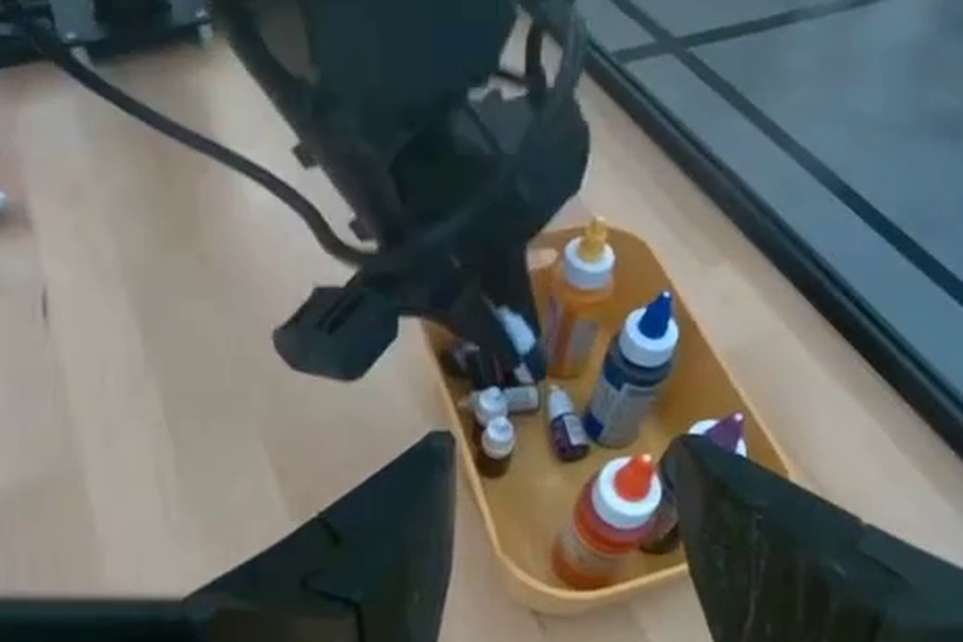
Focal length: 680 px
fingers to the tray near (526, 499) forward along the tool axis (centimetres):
23.4
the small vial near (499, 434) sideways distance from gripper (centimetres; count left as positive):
0.8
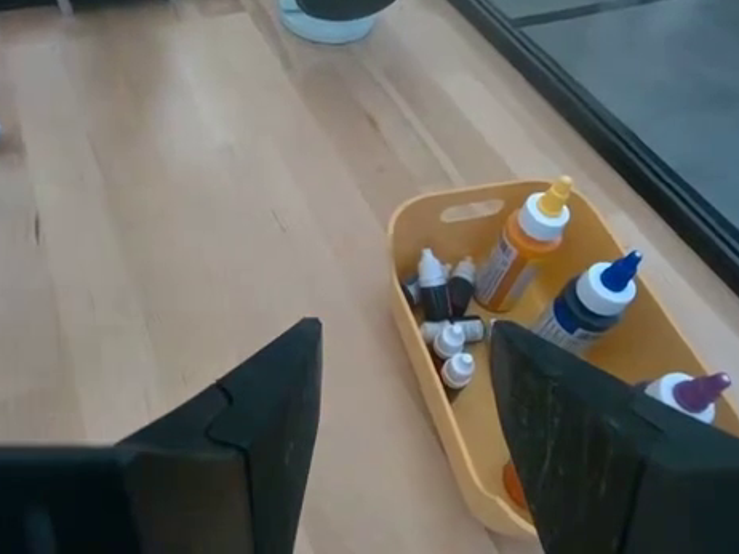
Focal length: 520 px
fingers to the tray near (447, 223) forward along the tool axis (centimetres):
24.2
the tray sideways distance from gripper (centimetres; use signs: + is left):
-5.1
